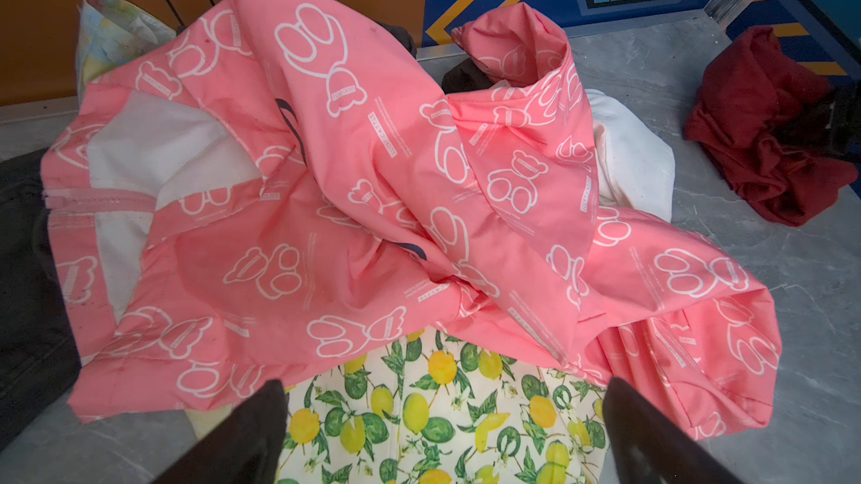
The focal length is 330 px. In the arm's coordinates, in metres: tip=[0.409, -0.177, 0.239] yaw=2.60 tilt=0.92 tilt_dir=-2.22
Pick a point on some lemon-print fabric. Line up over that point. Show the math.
Lemon-print fabric: at (437, 424)
Where the gripper would land: (413, 388)
Gap right in the image: about 0.018 m
Gap up in the image: about -0.023 m
Image right, in the arm's axes = (cos(yaw), sin(yaw)) = (cos(2.60), sin(2.60)) = (-0.857, 0.516)
Image up, in the arm's axes = (-sin(yaw), cos(yaw)) = (-0.516, -0.857)
Move = gap right * image right + gap up * image up = 0.018 * (-0.857, 0.516) + (-0.023) * (-0.516, -0.857) = (-0.004, 0.029) m
Goal = tip + move = (0.409, -0.177) + (-0.004, 0.029) = (0.405, -0.148) m
Distance to move = sqrt((-0.004)^2 + 0.029^2) = 0.029 m
Lined up to begin with (within 0.02 m)? 0.029 >= 0.02, so no
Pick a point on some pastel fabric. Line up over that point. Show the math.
Pastel fabric: at (295, 208)
Where the gripper would land: (413, 388)
Gap right in the image: about -0.094 m
Gap up in the image: about 0.112 m
Image right, in the arm's axes = (cos(yaw), sin(yaw)) = (cos(2.60), sin(2.60)) = (-0.857, 0.516)
Image up, in the arm's axes = (-sin(yaw), cos(yaw)) = (-0.516, -0.857)
Move = gap right * image right + gap up * image up = -0.094 * (-0.857, 0.516) + 0.112 * (-0.516, -0.857) = (0.023, -0.144) m
Goal = tip + move = (0.409, -0.177) + (0.023, -0.144) = (0.432, -0.321) m
Distance to move = sqrt(0.023^2 + (-0.144)^2) = 0.146 m
Lined up to begin with (within 0.02 m)? 0.146 >= 0.02, so no
